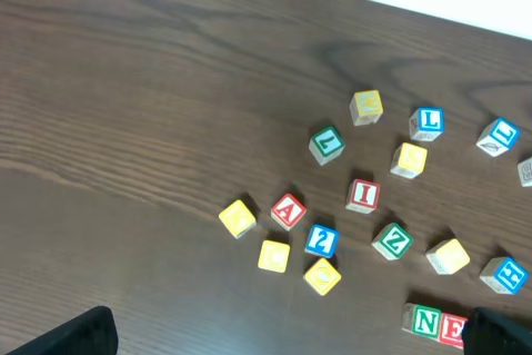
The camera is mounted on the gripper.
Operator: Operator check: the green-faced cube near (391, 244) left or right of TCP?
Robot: right
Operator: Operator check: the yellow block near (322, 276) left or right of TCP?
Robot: right
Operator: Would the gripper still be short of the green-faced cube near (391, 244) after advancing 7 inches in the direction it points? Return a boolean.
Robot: true
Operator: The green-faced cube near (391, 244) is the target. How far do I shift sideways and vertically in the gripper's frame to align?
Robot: right 4.6 inches; down 5.8 inches
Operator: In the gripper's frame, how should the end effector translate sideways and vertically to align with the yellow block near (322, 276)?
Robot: right 1.5 inches; down 6.8 inches
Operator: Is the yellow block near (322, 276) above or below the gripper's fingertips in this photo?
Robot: above
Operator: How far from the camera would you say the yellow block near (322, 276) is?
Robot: 15.4 inches
